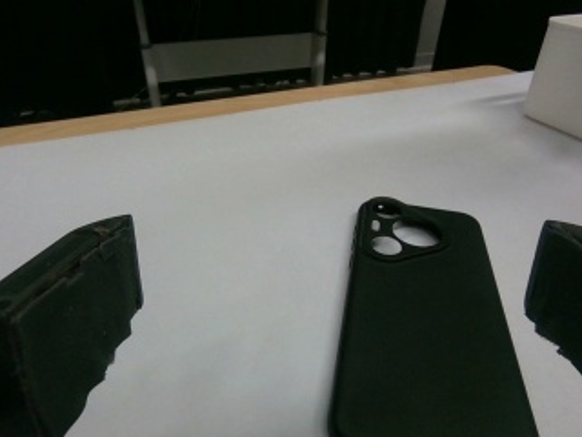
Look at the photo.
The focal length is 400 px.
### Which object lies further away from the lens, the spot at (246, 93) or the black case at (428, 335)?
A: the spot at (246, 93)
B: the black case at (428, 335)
A

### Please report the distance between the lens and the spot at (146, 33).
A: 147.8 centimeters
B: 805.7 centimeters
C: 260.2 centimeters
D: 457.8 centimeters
A

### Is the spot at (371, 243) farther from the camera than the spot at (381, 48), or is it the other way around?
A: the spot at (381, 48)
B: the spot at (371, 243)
A

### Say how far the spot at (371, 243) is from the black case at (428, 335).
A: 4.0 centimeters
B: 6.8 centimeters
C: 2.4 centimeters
B

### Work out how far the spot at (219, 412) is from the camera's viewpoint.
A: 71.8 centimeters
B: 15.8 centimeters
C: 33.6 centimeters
B

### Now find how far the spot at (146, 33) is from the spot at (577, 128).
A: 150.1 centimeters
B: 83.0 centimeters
A

